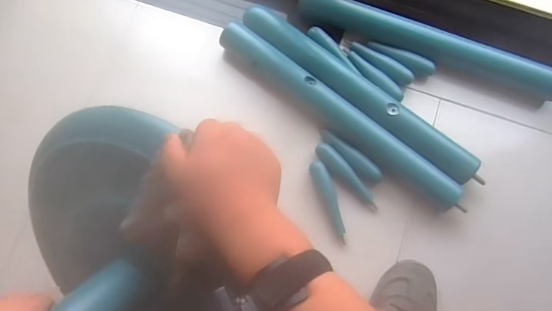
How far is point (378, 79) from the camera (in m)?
0.751
